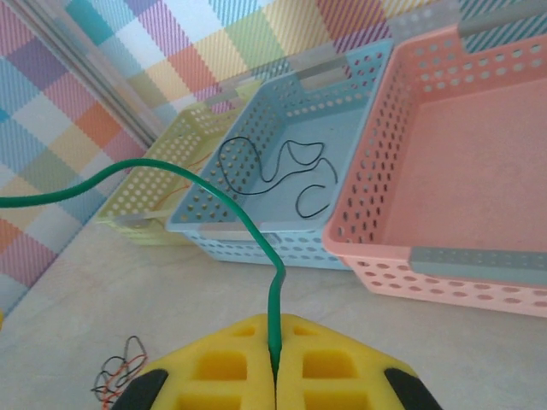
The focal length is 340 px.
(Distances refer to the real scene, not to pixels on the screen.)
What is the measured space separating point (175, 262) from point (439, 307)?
0.34m

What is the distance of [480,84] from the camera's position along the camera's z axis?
374 mm

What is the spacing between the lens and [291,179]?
1.490 ft

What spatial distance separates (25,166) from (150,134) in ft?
1.02

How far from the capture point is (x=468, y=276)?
0.600 feet

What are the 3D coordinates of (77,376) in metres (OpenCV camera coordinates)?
(-0.241, 0.213, 0.417)

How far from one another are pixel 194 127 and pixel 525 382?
621 mm

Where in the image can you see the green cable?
[214,192]

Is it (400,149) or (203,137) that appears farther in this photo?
(203,137)

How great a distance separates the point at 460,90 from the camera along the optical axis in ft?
1.27

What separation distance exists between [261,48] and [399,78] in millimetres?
296

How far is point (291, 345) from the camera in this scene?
0.07 metres

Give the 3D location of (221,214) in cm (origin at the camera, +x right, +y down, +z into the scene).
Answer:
(-6.3, 1.1, 44.1)

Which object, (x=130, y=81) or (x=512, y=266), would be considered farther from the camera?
(x=130, y=81)

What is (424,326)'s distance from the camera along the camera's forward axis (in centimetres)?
24.9

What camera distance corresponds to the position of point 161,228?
450 millimetres

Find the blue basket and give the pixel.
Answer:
[282, 162]

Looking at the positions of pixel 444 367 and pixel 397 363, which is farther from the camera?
pixel 444 367

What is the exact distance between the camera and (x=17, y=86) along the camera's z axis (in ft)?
2.36
